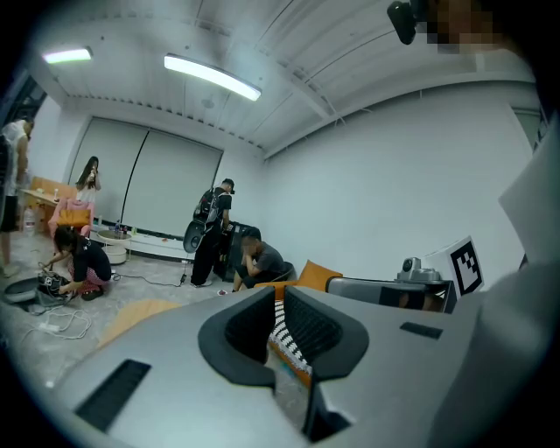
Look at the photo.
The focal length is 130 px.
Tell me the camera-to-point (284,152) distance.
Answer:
2.81 meters.
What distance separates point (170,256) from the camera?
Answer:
2.28 meters.
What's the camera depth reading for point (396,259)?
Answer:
0.87 meters.
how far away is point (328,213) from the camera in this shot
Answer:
1.58 meters.
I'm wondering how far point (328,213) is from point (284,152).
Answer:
1.96 meters.
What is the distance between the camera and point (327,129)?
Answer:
1.85 meters.
